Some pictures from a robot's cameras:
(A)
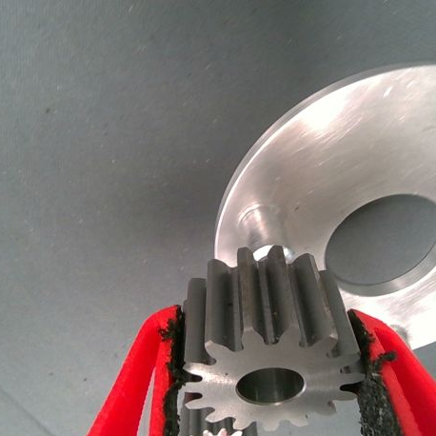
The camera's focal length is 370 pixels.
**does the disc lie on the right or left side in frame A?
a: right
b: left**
a

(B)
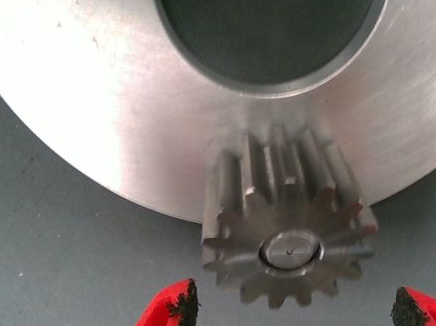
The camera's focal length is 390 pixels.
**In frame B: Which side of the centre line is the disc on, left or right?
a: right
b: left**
b

